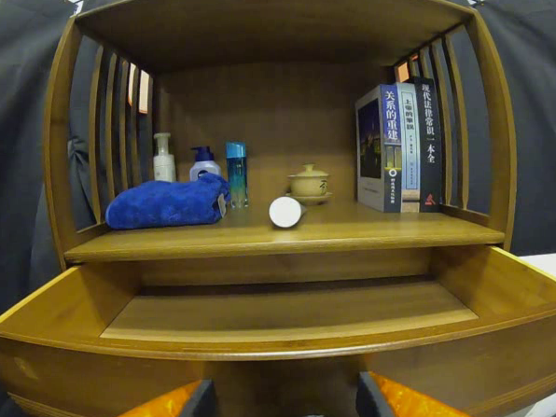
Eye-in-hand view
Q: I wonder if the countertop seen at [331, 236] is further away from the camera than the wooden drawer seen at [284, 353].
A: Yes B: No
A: A: Yes
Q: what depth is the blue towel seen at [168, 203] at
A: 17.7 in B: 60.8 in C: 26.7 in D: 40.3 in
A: A: 17.7 in
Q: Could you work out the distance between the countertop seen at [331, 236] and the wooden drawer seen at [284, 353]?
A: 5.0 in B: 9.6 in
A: B: 9.6 in
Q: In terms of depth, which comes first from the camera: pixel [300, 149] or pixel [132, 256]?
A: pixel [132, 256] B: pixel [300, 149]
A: A: pixel [132, 256]
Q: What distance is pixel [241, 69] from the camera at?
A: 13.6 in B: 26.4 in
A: B: 26.4 in
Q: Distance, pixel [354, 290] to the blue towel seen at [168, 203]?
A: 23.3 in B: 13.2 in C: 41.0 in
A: B: 13.2 in
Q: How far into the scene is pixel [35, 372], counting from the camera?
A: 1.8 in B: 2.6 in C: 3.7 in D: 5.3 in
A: D: 5.3 in
